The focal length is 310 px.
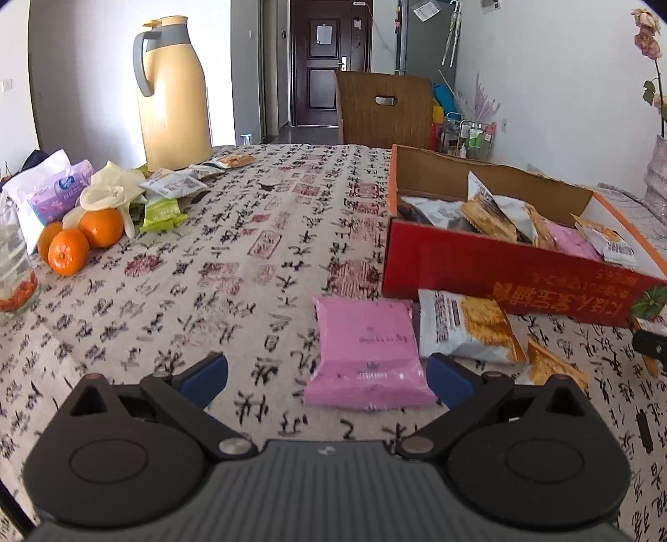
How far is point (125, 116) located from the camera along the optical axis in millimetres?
2236

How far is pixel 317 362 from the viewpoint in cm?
19.5

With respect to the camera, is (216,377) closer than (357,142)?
Yes

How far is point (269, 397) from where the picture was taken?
0.565 feet

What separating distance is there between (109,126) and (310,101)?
2780 millimetres

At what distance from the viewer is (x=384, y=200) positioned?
394 millimetres

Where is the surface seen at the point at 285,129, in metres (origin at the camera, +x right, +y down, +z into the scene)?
(-0.576, -2.038, 3.867)

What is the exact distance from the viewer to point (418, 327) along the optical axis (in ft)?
0.710

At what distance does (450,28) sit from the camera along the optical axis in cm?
197.9

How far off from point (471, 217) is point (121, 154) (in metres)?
3.414

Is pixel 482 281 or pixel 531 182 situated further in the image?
pixel 531 182

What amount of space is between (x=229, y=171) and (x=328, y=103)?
423.5 cm

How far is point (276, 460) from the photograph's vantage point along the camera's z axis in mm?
54

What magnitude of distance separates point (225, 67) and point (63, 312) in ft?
8.518

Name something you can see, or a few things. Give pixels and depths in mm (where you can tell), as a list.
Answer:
- orange packet (550, 367): 169 mm
- chair (384, 111): 1011 mm
- pink packet (367, 355): 176 mm
- red cardboard box (500, 267): 200 mm
- glass (15, 267)
- tissue pack (60, 192)

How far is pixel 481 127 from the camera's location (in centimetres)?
165.4

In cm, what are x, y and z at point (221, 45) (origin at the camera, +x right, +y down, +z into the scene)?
(-86.5, -189.9, 189.5)

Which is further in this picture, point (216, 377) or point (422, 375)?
point (422, 375)
